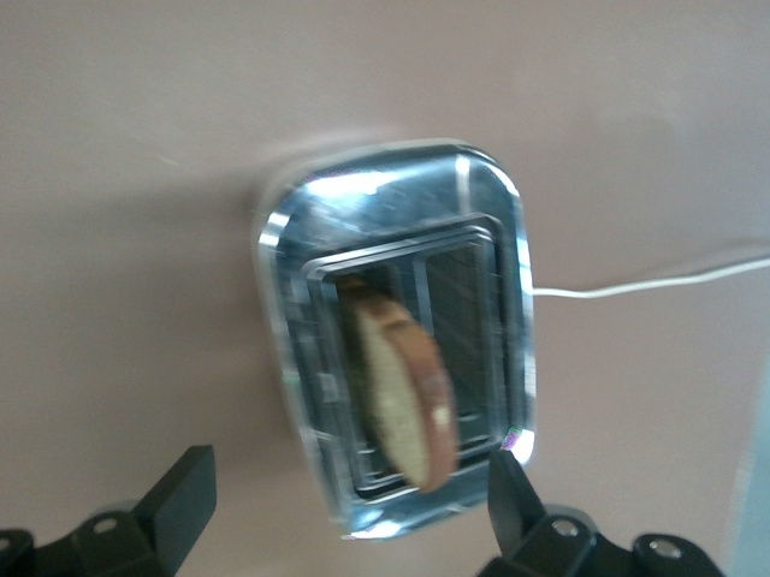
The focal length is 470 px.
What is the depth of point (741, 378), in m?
0.649
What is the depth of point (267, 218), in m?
0.238
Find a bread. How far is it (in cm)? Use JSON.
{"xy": [407, 396], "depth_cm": 23.2}
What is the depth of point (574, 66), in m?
0.452
